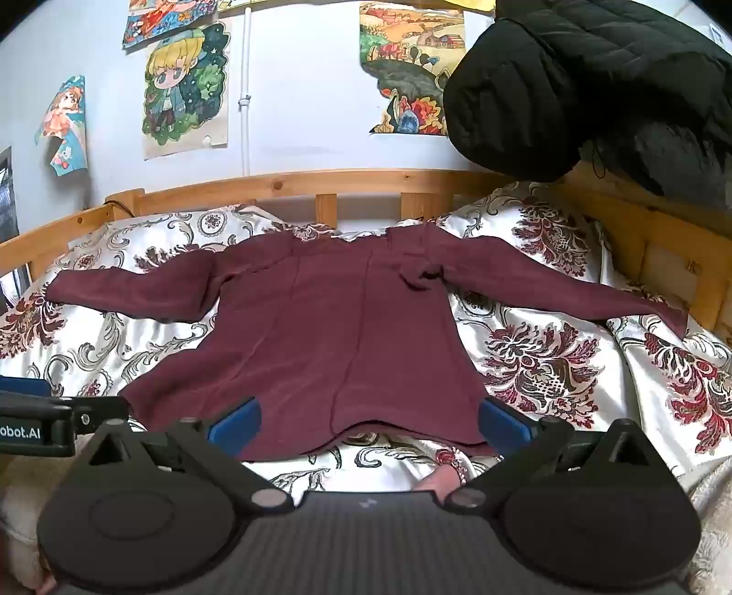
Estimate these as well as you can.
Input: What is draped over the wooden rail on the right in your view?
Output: A black puffy jacket
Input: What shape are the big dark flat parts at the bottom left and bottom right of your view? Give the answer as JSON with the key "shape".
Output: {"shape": "round"}
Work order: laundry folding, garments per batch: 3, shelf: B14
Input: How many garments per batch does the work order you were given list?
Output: The work order lists 3 garments per batch.
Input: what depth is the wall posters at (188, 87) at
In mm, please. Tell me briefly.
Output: 631 mm.
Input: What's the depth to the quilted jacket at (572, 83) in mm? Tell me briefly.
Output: Close to 345 mm.
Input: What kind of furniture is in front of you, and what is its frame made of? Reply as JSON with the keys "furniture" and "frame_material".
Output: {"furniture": "bed", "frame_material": "wood"}
